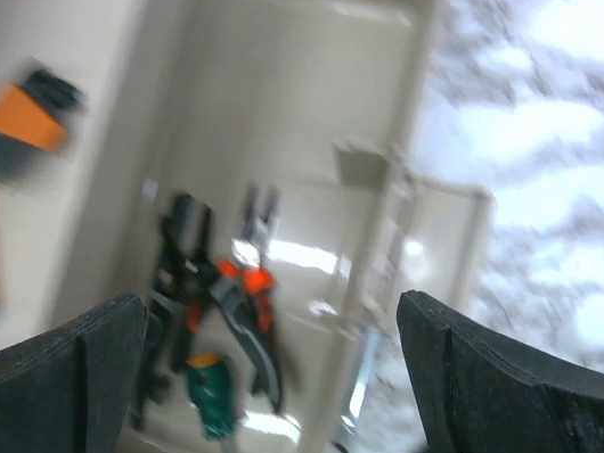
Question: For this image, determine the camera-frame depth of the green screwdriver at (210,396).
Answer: The green screwdriver at (210,396) lies at roughly 31.5 centimetres from the camera.

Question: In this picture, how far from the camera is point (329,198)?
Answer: The estimated depth of point (329,198) from the camera is 35.0 centimetres.

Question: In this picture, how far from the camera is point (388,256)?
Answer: By my estimate, point (388,256) is 23.7 centimetres from the camera.

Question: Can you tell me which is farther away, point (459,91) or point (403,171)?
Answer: Of point (459,91) and point (403,171), the one sitting further away is point (459,91).

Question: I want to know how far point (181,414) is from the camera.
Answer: The distance from the camera to point (181,414) comes out to 34.5 centimetres.

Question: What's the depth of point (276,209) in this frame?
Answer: The depth at point (276,209) is 35.6 centimetres.

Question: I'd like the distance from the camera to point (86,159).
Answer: In camera coordinates, point (86,159) has a depth of 24.7 centimetres.

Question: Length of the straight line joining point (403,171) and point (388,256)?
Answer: In the real scene, point (403,171) and point (388,256) are separated by 4.6 centimetres, point to point.

